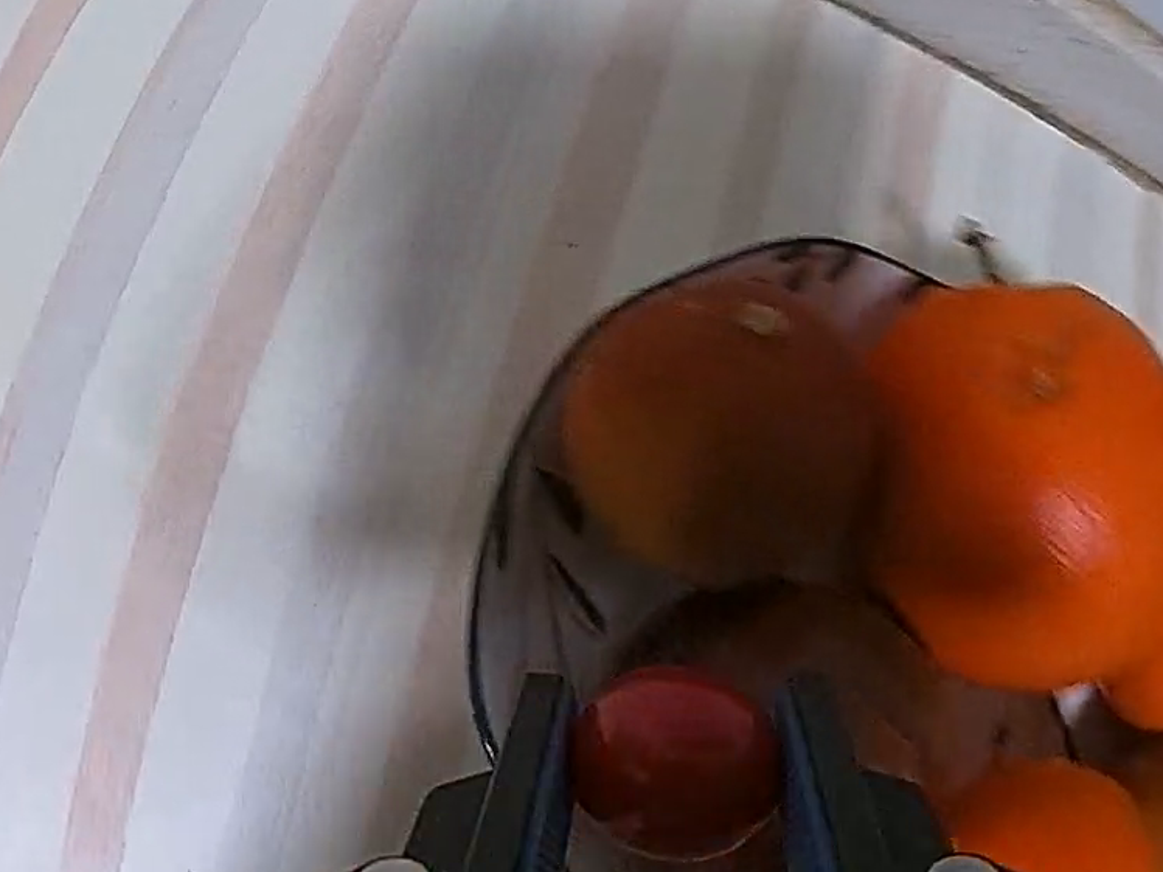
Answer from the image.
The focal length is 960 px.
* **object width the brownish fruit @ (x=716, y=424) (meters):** 0.053
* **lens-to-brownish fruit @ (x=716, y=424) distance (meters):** 0.147
